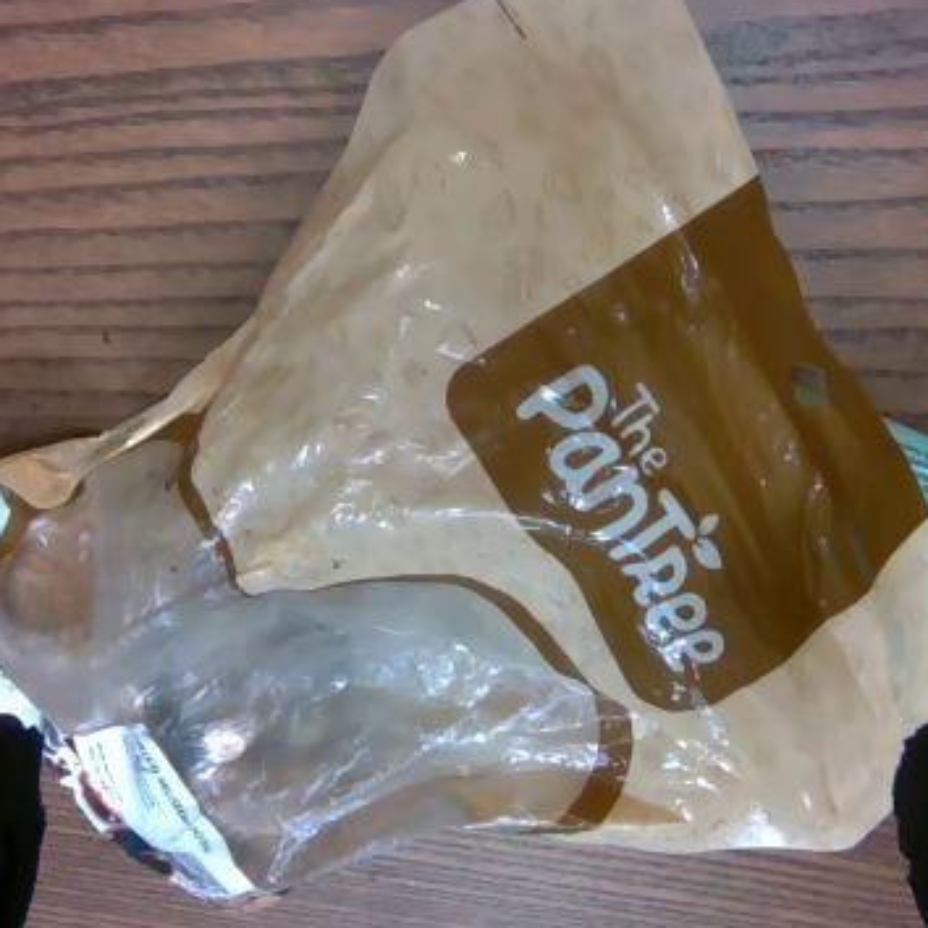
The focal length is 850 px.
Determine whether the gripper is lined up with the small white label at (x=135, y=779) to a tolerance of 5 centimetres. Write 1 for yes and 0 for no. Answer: 0
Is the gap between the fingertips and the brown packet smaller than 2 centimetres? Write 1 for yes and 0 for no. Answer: 0
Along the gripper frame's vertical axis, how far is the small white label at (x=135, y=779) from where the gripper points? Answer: down by 7.2 centimetres
